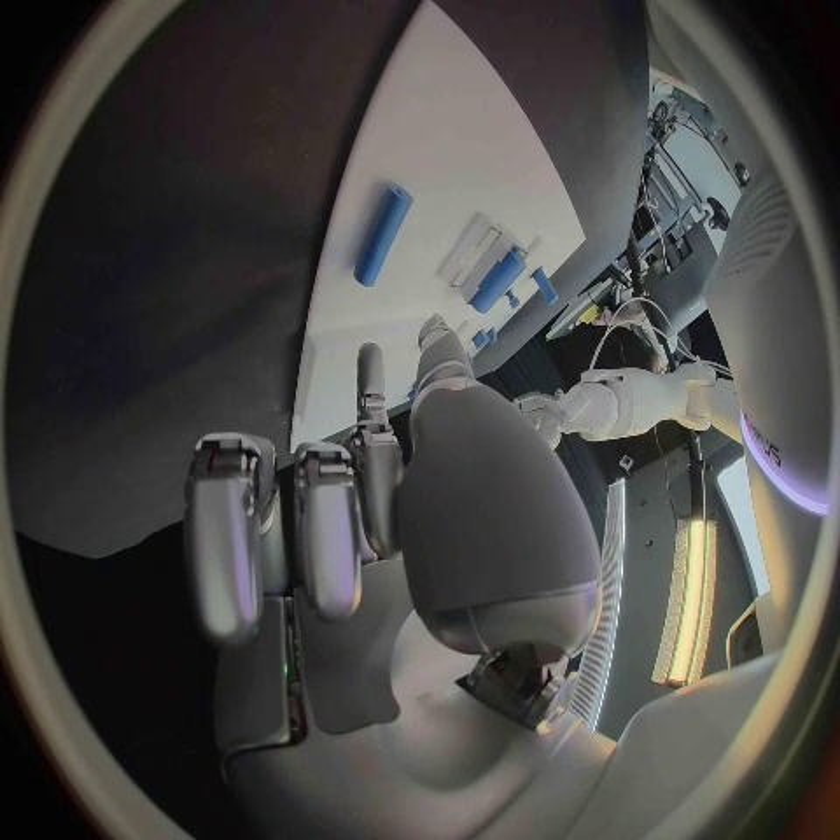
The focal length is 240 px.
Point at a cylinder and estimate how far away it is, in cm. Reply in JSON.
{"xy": [385, 233], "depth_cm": 10.5}
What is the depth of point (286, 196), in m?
0.08
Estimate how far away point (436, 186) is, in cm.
11.1
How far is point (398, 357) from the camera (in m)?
0.28
